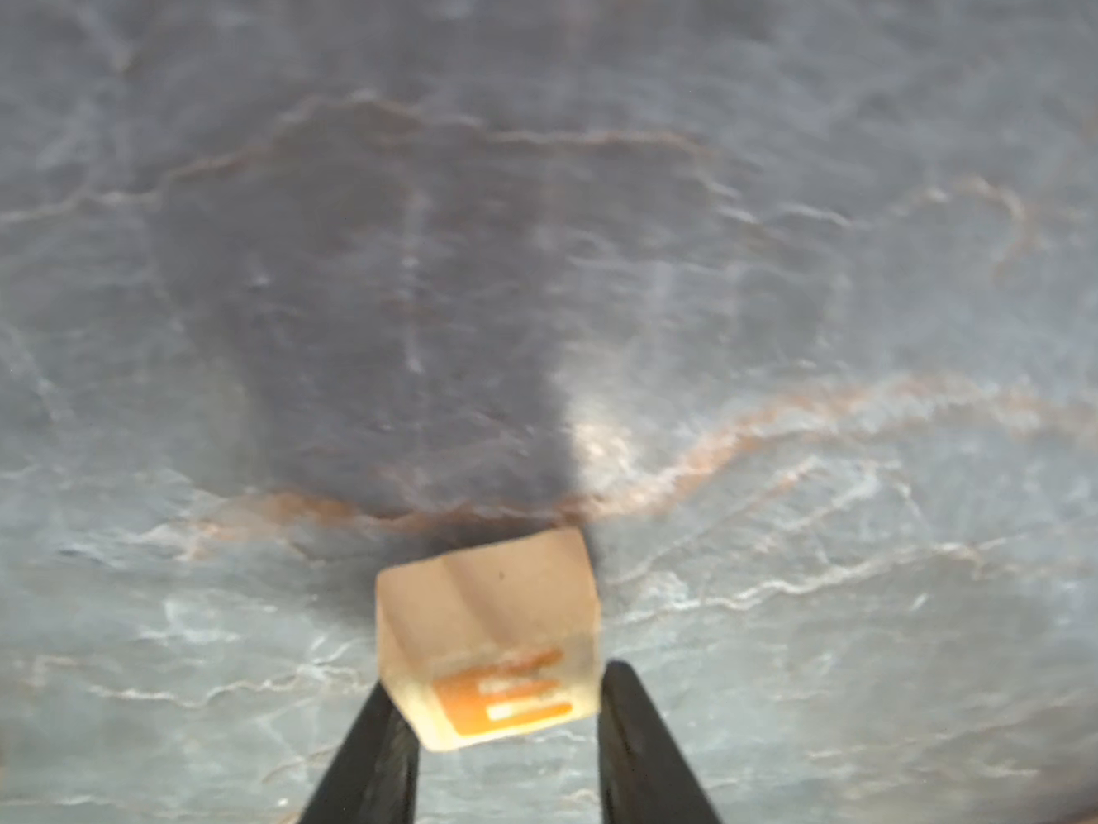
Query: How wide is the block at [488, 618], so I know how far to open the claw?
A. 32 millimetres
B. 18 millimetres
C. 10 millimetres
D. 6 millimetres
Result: A. 32 millimetres
